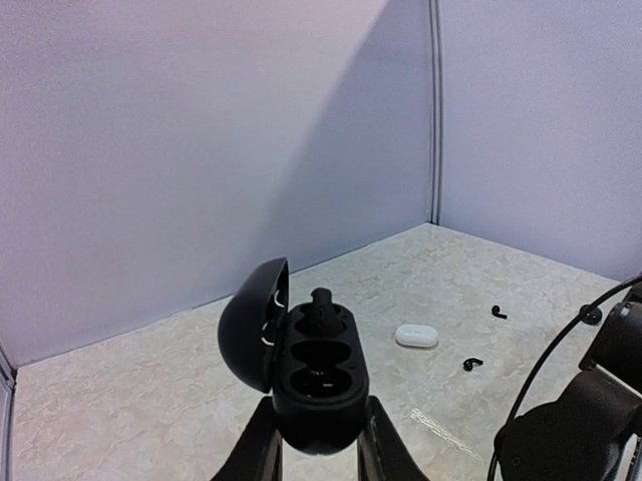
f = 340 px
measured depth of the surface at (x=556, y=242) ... 76 centimetres
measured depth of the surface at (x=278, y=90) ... 64 centimetres
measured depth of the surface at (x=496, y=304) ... 57 centimetres
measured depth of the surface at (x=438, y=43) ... 88 centimetres
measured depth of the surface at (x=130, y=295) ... 56 centimetres
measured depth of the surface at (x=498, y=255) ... 77 centimetres
